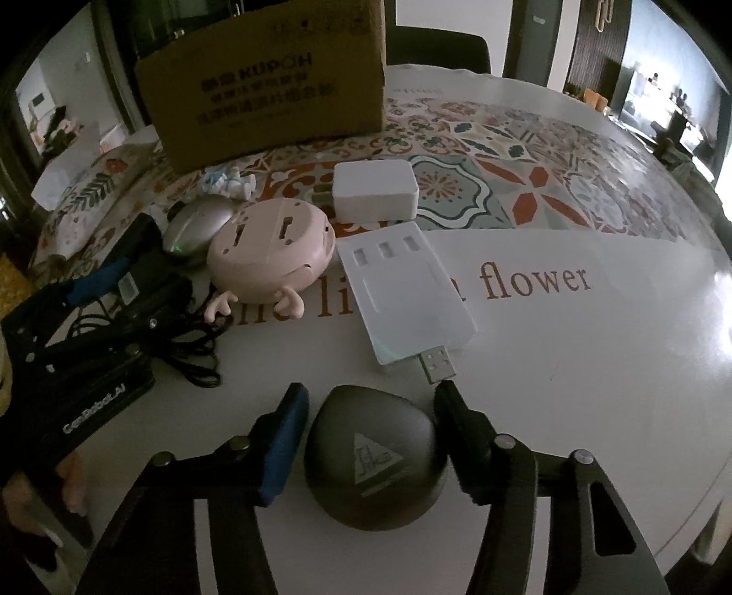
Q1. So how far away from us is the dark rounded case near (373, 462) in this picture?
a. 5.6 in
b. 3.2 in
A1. b

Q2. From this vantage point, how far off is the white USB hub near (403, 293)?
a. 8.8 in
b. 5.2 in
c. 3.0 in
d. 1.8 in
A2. b

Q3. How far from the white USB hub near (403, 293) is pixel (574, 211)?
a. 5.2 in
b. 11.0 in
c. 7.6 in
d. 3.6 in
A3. c

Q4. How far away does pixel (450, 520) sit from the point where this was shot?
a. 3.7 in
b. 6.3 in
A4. a

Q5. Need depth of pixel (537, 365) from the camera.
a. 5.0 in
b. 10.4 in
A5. a

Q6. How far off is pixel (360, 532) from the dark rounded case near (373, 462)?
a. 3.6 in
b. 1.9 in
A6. b

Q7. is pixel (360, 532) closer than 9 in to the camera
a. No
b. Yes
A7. b

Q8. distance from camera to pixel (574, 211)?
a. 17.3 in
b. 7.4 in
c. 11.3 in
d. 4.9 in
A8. b

